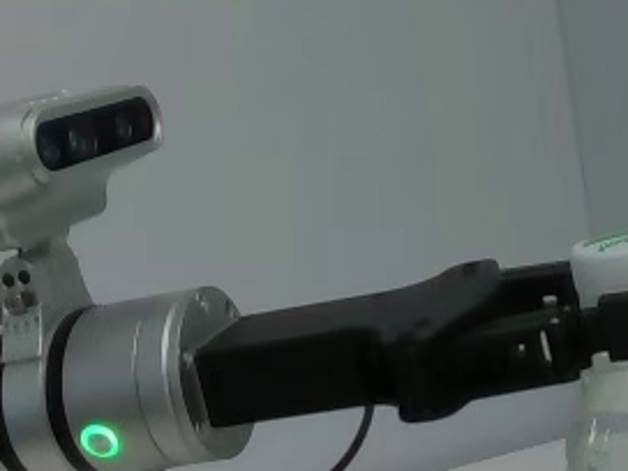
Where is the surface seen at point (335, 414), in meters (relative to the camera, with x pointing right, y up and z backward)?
(0.014, -0.113, -0.901)

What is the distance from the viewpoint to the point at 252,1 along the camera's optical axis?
2.811 feet

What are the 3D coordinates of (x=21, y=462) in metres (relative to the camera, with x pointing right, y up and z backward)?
(-0.100, -0.078, -0.497)

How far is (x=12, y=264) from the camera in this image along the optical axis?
0.497 meters

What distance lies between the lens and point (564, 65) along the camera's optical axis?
3.074 feet

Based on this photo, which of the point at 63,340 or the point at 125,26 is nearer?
the point at 63,340

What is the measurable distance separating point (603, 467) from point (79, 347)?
0.181 m

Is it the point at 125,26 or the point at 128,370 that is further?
the point at 125,26

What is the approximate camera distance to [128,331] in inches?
19.06

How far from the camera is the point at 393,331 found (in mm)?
448

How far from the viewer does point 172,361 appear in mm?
472

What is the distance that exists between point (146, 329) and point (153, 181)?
372 millimetres

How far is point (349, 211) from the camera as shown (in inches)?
35.14

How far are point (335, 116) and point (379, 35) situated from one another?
6.0cm

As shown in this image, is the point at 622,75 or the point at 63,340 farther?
the point at 622,75

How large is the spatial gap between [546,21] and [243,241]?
256mm

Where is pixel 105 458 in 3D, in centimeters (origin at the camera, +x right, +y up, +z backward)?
(-7.1, -7.5, -49.0)

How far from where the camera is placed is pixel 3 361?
1.637 ft

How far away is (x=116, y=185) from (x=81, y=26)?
0.096 metres

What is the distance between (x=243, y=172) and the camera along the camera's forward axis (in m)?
0.865
